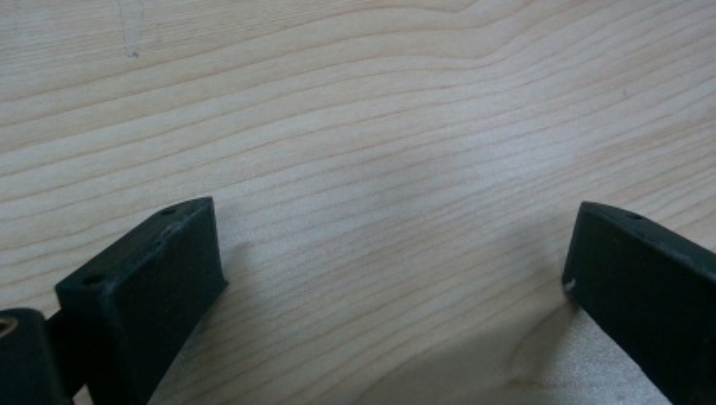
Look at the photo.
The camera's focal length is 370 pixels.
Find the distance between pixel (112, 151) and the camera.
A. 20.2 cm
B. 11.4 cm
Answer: B.
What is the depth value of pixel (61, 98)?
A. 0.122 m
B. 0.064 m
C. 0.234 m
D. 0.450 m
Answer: A.
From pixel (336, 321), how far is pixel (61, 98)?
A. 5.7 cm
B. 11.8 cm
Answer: B.
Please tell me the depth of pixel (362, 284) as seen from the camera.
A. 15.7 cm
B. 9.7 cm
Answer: B.
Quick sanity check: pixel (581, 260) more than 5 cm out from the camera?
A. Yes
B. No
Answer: A.
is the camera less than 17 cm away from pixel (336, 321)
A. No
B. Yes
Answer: B.
